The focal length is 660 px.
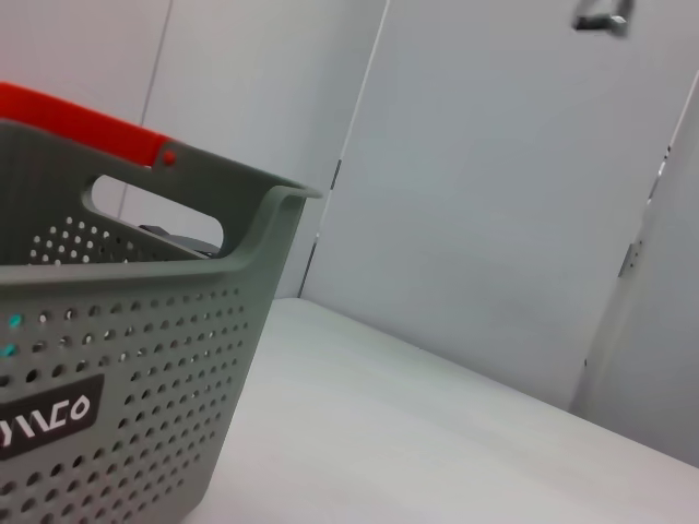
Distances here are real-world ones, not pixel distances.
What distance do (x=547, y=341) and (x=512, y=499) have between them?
0.360m

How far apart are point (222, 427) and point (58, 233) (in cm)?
19.3

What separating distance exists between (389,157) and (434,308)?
0.710 feet

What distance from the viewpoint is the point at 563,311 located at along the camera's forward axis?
0.849m

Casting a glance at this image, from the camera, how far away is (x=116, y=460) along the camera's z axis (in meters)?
0.274

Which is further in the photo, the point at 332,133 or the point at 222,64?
the point at 332,133

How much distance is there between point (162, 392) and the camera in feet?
0.944

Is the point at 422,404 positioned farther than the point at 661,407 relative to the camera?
No

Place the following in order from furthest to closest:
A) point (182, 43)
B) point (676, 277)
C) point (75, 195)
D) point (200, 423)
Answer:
point (676, 277)
point (182, 43)
point (75, 195)
point (200, 423)

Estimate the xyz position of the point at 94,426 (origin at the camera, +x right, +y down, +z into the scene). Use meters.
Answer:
(-0.093, 0.060, 0.252)

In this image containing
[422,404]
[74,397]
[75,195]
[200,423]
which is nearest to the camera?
[74,397]

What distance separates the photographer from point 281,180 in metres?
0.387

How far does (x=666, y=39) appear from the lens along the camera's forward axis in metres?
0.796

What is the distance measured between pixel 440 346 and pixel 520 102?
0.337 m

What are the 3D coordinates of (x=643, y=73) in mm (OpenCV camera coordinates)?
(361, -231, 806)

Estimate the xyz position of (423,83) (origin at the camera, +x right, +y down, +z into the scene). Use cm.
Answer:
(10.8, -24.6, 89.6)

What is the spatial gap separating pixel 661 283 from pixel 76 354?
0.752m

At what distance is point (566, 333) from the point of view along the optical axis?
0.850 metres

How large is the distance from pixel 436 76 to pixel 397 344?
1.184ft

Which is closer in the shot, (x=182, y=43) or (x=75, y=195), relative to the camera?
(x=75, y=195)

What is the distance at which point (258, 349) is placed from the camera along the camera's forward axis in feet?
2.281

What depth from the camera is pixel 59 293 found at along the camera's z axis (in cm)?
21.3

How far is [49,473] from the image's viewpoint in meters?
0.239
